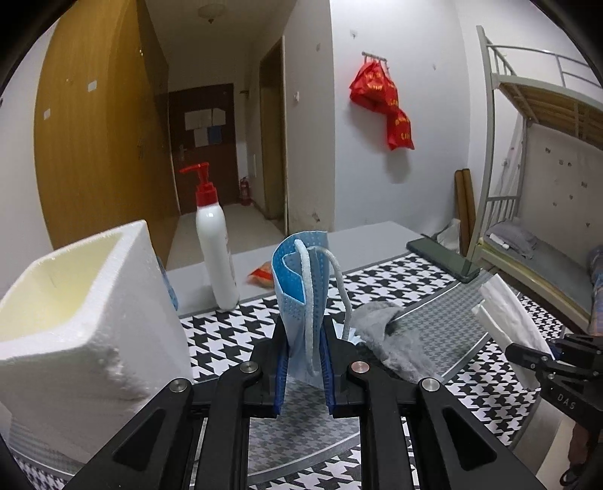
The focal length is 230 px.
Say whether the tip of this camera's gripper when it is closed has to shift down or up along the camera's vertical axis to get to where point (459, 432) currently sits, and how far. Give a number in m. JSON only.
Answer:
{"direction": "down", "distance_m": 0.017}

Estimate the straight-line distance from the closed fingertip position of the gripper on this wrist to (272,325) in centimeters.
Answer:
17.3

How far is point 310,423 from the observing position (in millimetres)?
176

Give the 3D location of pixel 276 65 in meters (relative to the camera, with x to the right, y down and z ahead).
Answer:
(-0.303, -2.212, 1.899)

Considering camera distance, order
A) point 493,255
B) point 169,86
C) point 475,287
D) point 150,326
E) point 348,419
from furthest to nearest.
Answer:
1. point 169,86
2. point 493,255
3. point 475,287
4. point 348,419
5. point 150,326

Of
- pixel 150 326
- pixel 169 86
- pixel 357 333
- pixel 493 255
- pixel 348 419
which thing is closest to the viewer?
pixel 150 326

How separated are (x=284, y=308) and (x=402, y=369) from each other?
0.171m

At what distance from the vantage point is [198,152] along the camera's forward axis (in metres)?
3.059

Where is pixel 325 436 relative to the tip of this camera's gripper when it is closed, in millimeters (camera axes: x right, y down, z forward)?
(20, 120, 32)

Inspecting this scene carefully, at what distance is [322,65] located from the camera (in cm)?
104.6

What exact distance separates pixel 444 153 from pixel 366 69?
1.044 meters

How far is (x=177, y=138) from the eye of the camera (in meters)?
2.808

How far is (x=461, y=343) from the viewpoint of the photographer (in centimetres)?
23.7

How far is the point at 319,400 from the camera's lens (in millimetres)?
198

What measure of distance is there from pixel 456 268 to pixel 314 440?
15.00 inches

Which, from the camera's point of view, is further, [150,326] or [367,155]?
[367,155]

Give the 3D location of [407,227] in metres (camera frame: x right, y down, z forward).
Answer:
(0.846, -0.281, 1.733)

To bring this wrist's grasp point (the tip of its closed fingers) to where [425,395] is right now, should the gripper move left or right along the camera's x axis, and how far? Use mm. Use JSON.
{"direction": "right", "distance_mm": 40}

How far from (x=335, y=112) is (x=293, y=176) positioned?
810 millimetres

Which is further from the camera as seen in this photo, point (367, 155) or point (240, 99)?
point (240, 99)

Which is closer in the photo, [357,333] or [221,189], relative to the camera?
[357,333]

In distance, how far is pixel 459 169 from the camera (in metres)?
1.742

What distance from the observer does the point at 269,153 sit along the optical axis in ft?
8.240

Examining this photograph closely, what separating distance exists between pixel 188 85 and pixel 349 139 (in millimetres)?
3101

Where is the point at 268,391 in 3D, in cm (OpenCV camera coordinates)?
(-1.2, 4.4, 7.0)

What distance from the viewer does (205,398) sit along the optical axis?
0.210 feet

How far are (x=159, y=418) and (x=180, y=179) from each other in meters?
3.853
